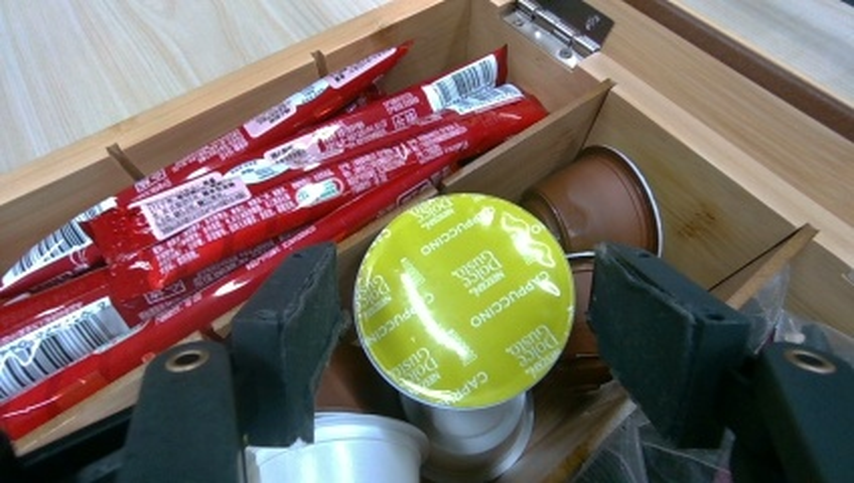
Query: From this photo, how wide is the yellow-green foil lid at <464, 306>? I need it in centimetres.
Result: It's about 5.2 cm across.
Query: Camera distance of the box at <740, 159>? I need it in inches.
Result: Roughly 5.0 in.
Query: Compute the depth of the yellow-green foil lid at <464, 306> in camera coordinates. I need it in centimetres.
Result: The depth is 10.3 cm.
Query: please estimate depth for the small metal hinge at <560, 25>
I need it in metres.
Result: Looks like 0.157 m.
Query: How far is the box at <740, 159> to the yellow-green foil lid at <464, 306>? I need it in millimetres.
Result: It's about 94 mm.
